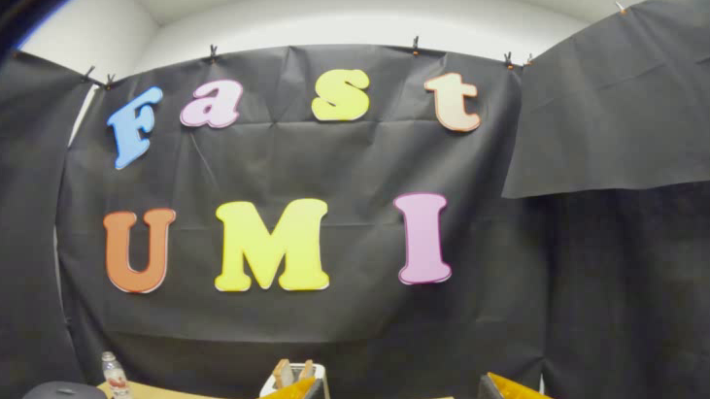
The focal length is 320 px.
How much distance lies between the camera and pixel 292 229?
2.934ft

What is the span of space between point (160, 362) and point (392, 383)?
77.5cm

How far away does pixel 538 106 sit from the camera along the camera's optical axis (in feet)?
2.842

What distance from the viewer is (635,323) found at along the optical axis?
1.460ft

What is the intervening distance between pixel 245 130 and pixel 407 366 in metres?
0.984

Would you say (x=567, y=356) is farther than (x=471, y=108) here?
No

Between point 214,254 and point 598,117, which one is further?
point 214,254

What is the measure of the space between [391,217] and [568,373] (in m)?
0.774

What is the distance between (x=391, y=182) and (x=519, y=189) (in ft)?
1.295

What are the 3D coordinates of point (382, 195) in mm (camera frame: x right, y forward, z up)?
(79, 914, 14)

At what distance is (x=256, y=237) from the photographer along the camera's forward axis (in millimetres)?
884

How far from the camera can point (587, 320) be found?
611 millimetres

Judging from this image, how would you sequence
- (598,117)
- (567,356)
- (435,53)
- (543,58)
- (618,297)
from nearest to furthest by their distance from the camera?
(618,297) → (598,117) → (567,356) → (543,58) → (435,53)

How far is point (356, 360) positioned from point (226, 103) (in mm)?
1033

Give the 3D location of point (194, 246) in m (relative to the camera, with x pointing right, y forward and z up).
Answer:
(-0.499, 0.857, -0.135)

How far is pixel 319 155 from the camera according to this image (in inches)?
37.33

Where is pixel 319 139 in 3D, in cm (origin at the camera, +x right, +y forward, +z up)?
(-11.5, 95.8, 21.7)

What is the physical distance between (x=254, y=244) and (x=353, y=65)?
2.481ft

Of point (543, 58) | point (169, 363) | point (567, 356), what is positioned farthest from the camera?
point (543, 58)

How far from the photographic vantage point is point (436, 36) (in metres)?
1.085

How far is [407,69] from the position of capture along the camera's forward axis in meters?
1.040

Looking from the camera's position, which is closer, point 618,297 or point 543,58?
point 618,297

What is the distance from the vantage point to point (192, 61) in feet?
3.285
